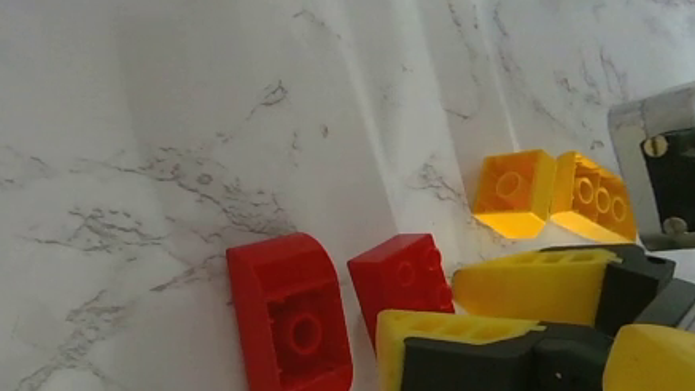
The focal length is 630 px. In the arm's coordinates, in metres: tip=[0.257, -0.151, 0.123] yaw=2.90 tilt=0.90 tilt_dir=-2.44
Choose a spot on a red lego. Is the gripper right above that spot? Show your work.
Red lego: pixel (298, 361)
Where the gripper would land: (70, 306)
Offset right in the picture ≈ 0.068 m
Offset up in the picture ≈ -0.018 m
Picture right, in the arm's axes = (cos(yaw), sin(yaw)) = (cos(2.90), sin(2.90)) = (-0.971, 0.239)
Picture up, in the arm's axes = (-sin(yaw), cos(yaw)) = (-0.239, -0.971)
Move = offset right × picture right + offset up × picture up = 0.068 × (-0.971, 0.239) + (-0.018) × (-0.239, -0.971) = (-0.062, 0.034) m
New position = tip + move = (0.257, -0.151) + (-0.062, 0.034) = (0.195, -0.117) m
Length of the move = √((-0.062)² + 0.034²) = 0.071 m
Lined up (within 0.02 m)? 0.071 ≥ 0.02, so no
